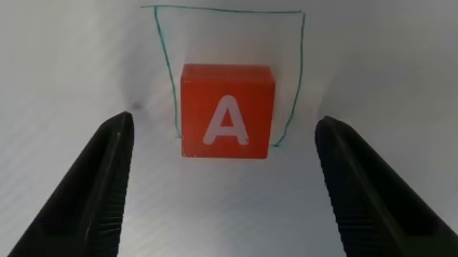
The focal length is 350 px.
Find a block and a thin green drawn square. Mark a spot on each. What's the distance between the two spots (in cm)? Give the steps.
Block: at (227, 111), depth ≈ 11.3 cm
Thin green drawn square: at (228, 13), depth ≈ 11.2 cm
Offset across the image ≈ 3.2 cm
Depth offset = 11.3 − 11.2 = 0.1 cm
Total distance = √(offset across the image² + depth offset²) = √(3.2² + 0.1²) = 3.2 cm
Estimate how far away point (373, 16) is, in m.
0.111
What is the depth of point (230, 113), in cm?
11.3
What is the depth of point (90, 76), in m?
0.125
